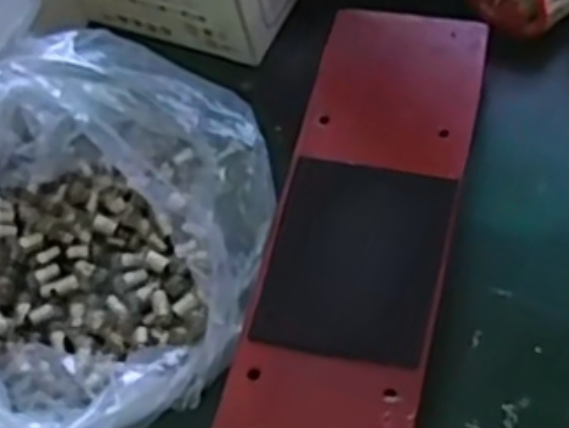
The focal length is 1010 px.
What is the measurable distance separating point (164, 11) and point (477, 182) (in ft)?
0.645

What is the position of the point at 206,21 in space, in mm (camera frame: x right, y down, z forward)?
(-40, -102, 558)

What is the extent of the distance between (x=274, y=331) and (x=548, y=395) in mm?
126

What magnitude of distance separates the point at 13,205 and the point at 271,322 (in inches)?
6.18

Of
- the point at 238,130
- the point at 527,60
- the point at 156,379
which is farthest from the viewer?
the point at 527,60

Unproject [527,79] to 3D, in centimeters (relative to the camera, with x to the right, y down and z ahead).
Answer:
(13.2, -7.3, 54.2)

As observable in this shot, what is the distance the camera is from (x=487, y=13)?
55.6 centimetres

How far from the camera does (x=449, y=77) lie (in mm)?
513

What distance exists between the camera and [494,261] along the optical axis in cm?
47.8

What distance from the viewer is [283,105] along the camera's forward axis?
0.550 m

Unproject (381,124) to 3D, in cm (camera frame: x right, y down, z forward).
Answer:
(4.8, -4.4, 50.4)

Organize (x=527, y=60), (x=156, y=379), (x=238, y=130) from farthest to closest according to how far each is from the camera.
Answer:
1. (x=527, y=60)
2. (x=238, y=130)
3. (x=156, y=379)

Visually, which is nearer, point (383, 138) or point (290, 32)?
point (383, 138)

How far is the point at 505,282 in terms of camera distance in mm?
472

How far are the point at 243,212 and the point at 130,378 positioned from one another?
99 mm

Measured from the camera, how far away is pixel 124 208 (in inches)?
20.22

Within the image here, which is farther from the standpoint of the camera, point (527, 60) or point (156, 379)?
point (527, 60)

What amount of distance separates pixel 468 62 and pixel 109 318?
0.720 feet

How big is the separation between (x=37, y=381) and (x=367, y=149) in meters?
0.187

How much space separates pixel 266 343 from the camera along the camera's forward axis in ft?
1.472

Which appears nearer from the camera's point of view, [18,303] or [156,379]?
[156,379]

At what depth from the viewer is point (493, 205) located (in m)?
0.493

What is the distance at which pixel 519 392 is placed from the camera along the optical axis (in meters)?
0.443
